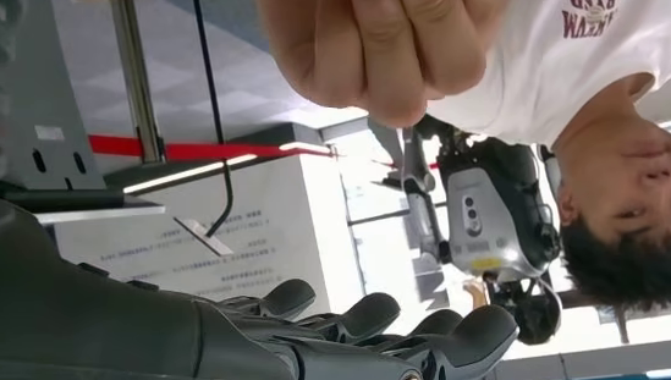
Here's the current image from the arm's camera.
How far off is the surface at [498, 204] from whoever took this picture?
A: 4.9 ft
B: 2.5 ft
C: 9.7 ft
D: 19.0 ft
A
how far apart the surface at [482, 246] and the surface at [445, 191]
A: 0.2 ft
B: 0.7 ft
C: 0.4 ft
B
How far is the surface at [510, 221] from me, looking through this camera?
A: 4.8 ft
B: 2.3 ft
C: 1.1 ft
A
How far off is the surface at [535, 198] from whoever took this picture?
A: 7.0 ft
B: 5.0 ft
B
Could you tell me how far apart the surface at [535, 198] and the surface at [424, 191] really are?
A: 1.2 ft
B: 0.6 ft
A
